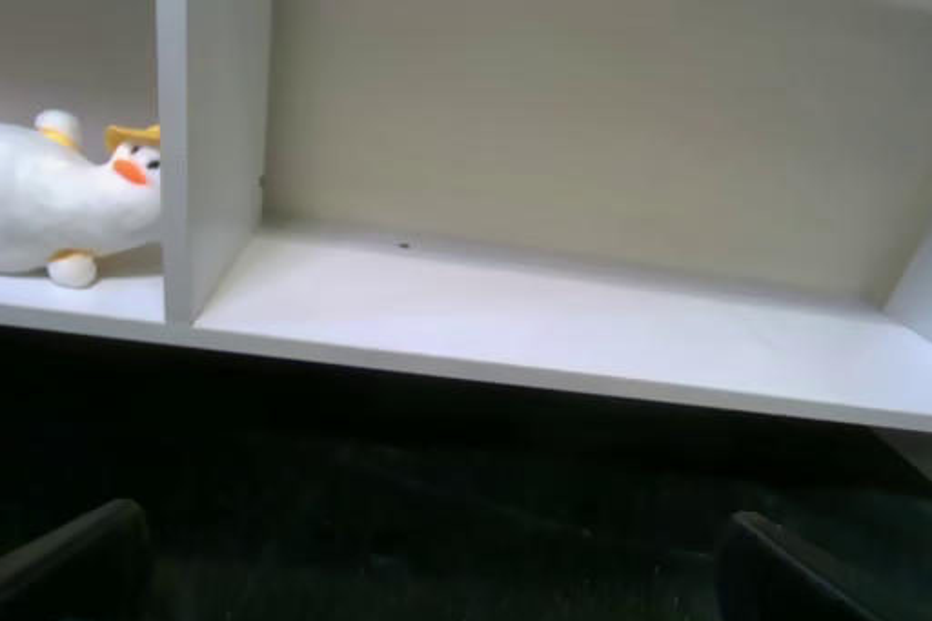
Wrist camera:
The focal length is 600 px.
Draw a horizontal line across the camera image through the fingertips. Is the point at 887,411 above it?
Yes.
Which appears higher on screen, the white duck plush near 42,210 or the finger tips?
In the image, the white duck plush near 42,210 appears higher than the finger tips.
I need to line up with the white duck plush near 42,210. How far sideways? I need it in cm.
Roughly 19.8 centimetres left.
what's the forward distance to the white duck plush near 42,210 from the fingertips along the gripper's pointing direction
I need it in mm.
210 millimetres from the fingertips.
